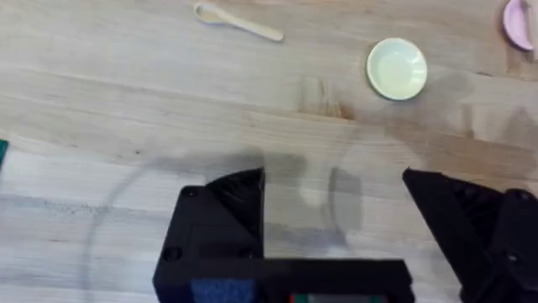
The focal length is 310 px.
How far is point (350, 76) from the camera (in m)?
0.387
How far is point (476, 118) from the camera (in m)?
0.405
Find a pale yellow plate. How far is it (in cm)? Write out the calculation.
Position in the image: (397, 66)
Edge pixels: (396, 38), (396, 99)
Apparent size = 99 - 38 = 61 px
Real size ~ 8.0 cm
Depth = focal length * real size / apparent size = 310 * 8.0 / 61 = 40.7 cm
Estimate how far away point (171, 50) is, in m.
0.360
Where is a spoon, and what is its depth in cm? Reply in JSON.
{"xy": [212, 15], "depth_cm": 36.9}
